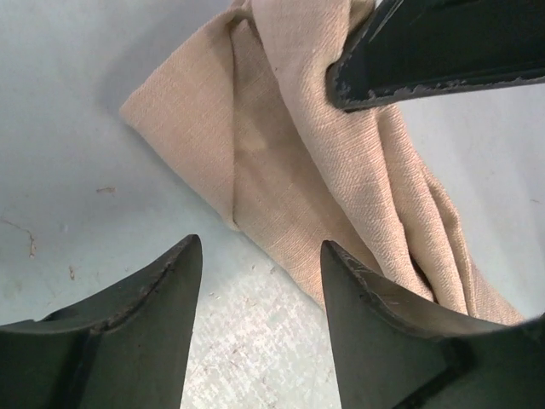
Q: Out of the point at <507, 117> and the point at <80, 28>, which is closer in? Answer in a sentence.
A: Out of the point at <507, 117> and the point at <80, 28>, closest to the camera is the point at <80, 28>.
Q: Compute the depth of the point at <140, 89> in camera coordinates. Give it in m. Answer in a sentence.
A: The camera sees the point at <140, 89> at a depth of 0.152 m.
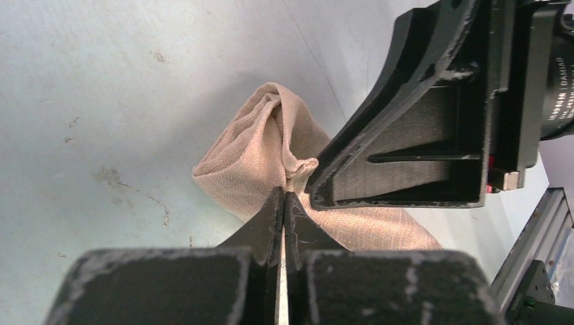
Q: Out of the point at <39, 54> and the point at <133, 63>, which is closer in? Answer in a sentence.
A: Out of the point at <39, 54> and the point at <133, 63>, closest to the camera is the point at <39, 54>.
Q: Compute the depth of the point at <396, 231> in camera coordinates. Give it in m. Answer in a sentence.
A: The camera sees the point at <396, 231> at a depth of 0.212 m.
